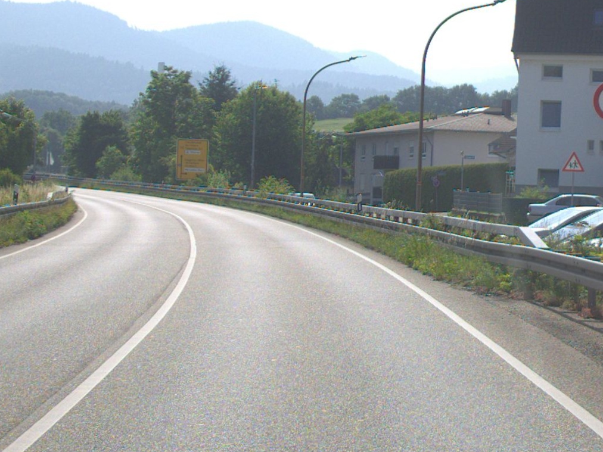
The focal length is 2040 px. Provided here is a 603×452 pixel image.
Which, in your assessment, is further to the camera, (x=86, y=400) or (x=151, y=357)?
(x=151, y=357)

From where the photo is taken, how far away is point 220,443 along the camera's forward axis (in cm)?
1196

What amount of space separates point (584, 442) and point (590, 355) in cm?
621

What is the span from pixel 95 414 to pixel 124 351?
16.4 ft

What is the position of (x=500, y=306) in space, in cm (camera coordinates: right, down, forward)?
(245, 100, 2518)

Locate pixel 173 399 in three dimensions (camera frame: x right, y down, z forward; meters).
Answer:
(-0.90, 1.21, 14.37)

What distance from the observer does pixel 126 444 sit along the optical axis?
11896mm

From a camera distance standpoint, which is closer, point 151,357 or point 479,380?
point 479,380

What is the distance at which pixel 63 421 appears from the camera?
12938mm

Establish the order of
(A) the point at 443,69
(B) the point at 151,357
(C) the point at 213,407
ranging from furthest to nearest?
(A) the point at 443,69 → (B) the point at 151,357 → (C) the point at 213,407

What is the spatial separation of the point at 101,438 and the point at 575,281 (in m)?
14.8

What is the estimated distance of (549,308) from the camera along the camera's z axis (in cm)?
2496

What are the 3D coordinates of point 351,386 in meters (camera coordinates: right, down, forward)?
(0.38, 1.20, 15.32)

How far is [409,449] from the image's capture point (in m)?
11.7

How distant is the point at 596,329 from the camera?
21.7 meters

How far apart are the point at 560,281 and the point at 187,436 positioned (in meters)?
15.7

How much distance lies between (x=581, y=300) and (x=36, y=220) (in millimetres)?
29215

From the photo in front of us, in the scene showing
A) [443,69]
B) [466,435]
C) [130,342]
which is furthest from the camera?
[443,69]

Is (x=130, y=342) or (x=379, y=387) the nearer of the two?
(x=379, y=387)

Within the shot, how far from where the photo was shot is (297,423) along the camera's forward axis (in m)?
13.1

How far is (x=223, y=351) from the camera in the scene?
18500 millimetres

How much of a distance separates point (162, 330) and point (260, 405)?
22.9 feet

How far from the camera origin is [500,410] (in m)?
13.9
